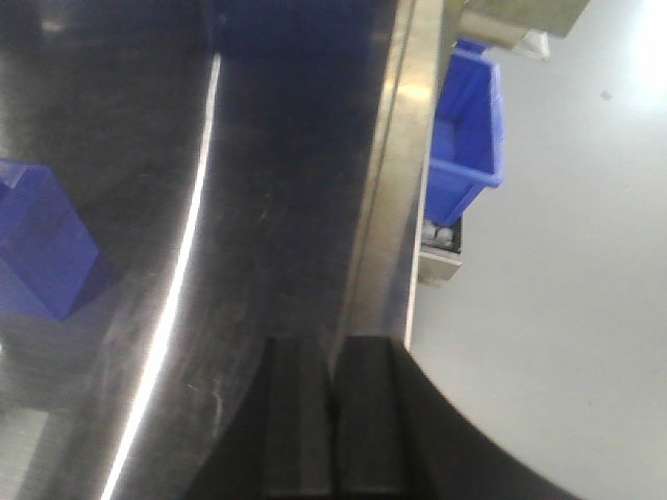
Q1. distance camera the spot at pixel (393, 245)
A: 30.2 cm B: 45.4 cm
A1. A

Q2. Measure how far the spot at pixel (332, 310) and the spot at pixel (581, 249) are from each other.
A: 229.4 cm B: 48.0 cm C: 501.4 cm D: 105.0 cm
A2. D

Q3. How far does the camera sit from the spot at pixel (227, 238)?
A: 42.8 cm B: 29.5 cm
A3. B

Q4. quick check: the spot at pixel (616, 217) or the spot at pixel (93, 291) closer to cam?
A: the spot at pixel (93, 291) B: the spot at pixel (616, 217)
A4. A

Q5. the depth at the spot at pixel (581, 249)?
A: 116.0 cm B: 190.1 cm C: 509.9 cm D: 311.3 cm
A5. A

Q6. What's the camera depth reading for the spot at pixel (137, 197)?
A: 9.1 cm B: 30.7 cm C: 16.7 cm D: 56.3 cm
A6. B

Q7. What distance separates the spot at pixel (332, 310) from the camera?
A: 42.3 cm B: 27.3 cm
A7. B

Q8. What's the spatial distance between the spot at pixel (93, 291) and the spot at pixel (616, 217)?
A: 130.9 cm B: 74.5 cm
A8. A

